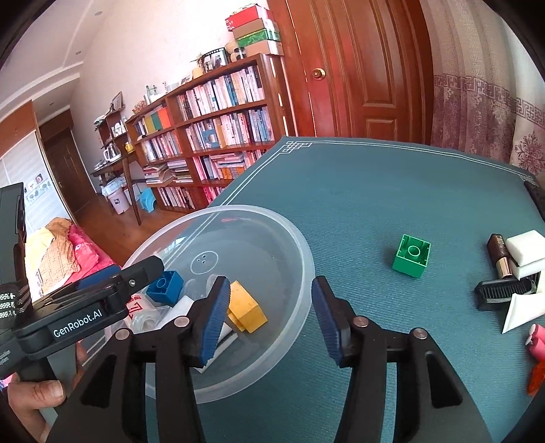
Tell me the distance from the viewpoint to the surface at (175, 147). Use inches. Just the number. 60.4
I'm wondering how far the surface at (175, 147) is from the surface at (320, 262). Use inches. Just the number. 67.7
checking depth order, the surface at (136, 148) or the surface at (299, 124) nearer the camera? surface at (299, 124)
